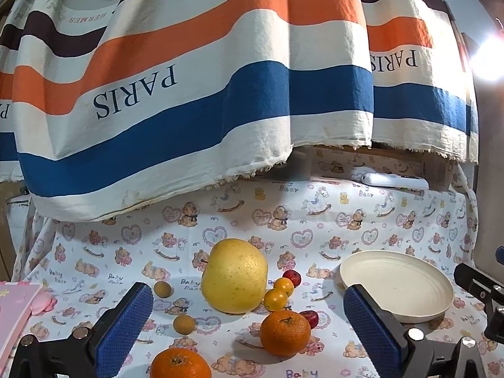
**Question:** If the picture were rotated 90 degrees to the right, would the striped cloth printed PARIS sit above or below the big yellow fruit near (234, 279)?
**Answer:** above

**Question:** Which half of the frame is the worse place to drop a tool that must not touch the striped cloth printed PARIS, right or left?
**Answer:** left

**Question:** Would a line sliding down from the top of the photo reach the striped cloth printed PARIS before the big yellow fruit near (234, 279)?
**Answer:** yes

